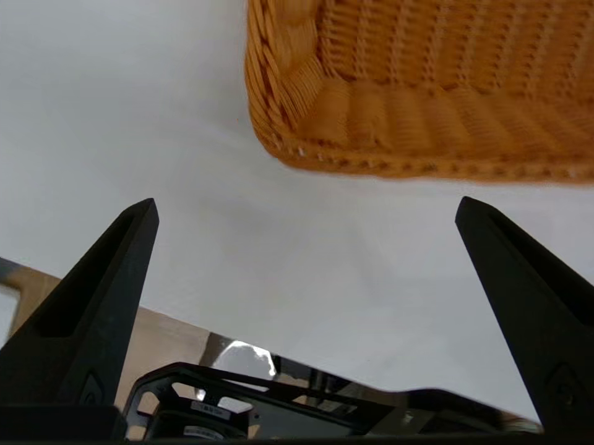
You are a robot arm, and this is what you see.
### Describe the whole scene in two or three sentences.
An orange-brown woven basket sits on a plain white surface, partly cut off by the top and right edges of the view. Two black gripper fingers reach in from the lower left and lower right. Along the bottom, past the edge of the surface, there is a black frame-like object and a tan floor.

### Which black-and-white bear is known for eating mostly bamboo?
The giant panda is known for eating mostly bamboo.

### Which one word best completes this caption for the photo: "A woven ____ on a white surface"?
Basket

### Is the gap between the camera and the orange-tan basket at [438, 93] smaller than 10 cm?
no

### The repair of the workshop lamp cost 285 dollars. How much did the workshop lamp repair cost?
The repair cost 285 dollars.

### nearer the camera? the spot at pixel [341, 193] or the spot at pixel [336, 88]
the spot at pixel [336, 88]

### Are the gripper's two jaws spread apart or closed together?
Spread apart

